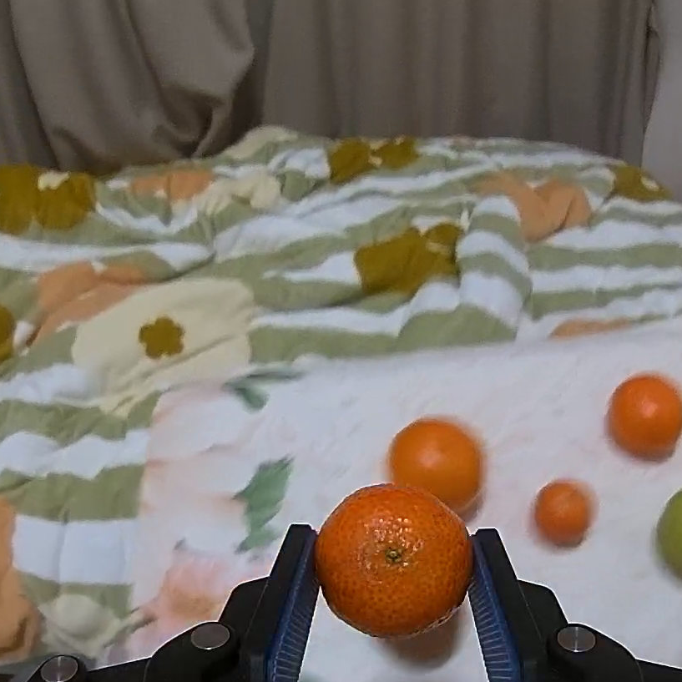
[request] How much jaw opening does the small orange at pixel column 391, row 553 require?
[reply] About 3.4 centimetres.
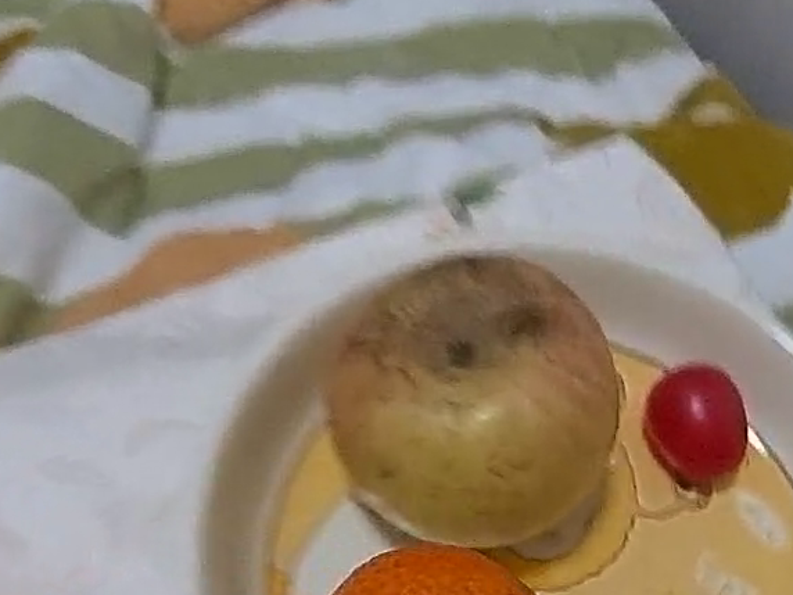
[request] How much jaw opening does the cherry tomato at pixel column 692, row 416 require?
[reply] About 3.1 centimetres.
